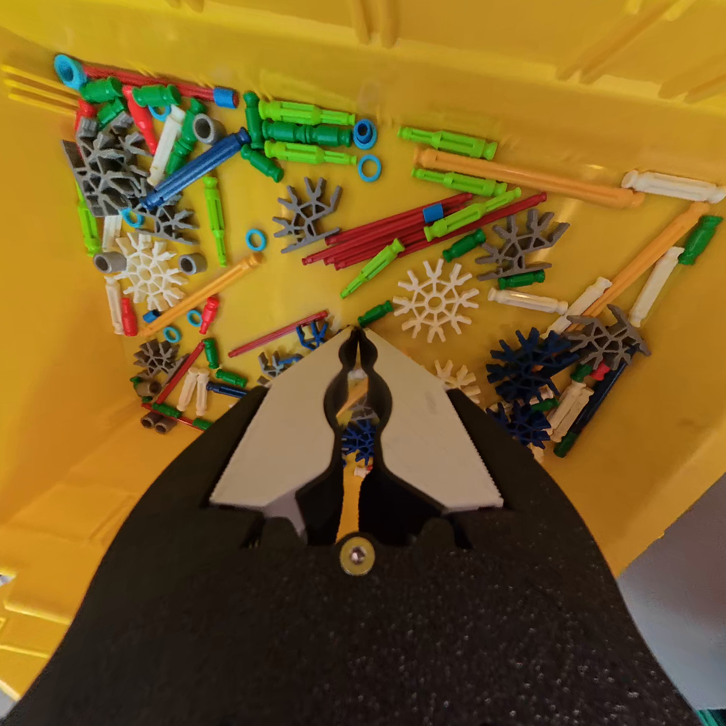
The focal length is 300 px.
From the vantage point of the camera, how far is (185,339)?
0.17 meters

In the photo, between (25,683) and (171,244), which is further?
(25,683)

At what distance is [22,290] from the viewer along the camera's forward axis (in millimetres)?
127

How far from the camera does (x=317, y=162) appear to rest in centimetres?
12.2

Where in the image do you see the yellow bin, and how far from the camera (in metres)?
(510, 71), 0.071 metres

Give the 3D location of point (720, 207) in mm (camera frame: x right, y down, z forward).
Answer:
(133, -58, 113)

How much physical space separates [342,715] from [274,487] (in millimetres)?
38

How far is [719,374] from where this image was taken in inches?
4.15

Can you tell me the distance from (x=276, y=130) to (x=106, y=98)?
70 mm

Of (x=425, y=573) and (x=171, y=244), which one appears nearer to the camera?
(x=425, y=573)

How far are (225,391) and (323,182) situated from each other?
124 millimetres

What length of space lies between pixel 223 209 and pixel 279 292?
4.3 centimetres

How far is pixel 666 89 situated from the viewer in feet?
0.22

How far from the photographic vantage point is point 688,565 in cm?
20.0

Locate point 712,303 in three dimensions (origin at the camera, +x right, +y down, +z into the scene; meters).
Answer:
(0.128, -0.022, 0.112)

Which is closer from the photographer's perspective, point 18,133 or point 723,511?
point 18,133

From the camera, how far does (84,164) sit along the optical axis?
13.2 centimetres

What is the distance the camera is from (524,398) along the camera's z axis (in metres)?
0.15
